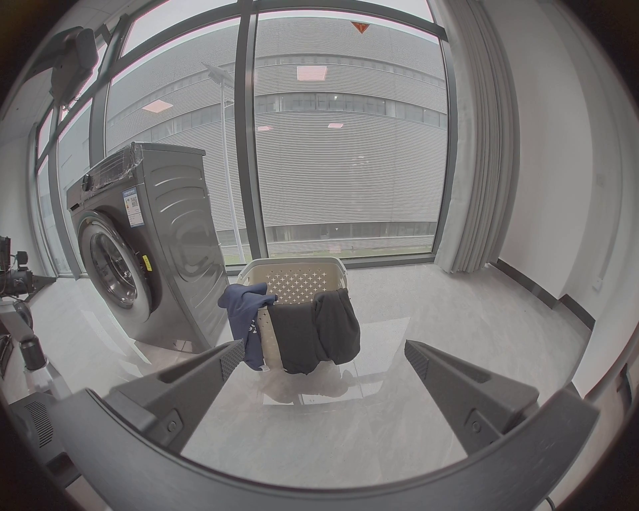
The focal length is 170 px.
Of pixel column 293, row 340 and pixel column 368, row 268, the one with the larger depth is pixel column 368, row 268.
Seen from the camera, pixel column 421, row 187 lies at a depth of 1.178 metres.
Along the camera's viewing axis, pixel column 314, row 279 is 0.743 metres out.
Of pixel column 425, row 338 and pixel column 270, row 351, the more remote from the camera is pixel column 425, row 338.
